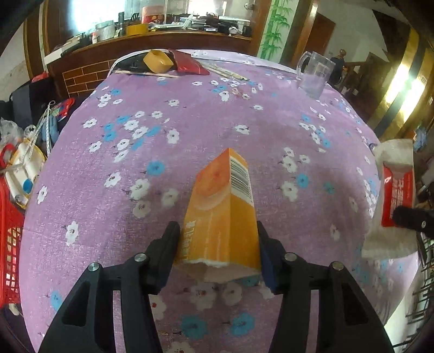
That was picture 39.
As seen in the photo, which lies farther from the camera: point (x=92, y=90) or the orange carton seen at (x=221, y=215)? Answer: Point (x=92, y=90)
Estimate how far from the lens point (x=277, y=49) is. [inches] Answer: Approx. 28.5 inches
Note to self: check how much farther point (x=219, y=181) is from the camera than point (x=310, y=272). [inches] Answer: Approx. 2.2 inches
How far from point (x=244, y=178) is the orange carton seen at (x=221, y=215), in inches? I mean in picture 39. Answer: Approx. 1.7 inches
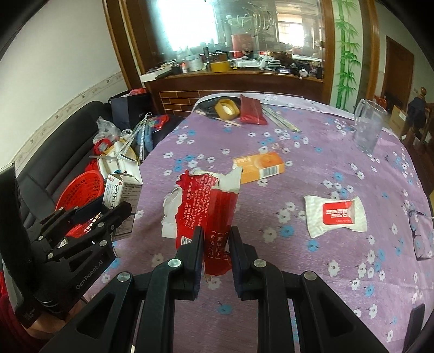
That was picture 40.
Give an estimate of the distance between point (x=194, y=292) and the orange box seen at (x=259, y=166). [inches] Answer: Approx. 11.5 inches
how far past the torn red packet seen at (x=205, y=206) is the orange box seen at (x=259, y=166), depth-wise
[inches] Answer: Approx. 7.9 inches
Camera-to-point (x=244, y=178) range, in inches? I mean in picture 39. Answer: Approx. 5.1 inches
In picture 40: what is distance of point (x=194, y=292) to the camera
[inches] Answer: Approx. 2.6 inches
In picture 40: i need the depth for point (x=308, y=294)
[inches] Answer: Approx. 1.9 inches
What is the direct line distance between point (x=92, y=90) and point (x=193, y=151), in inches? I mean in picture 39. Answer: Approx. 37.2 inches
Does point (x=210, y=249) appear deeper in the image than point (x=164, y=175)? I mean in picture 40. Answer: No
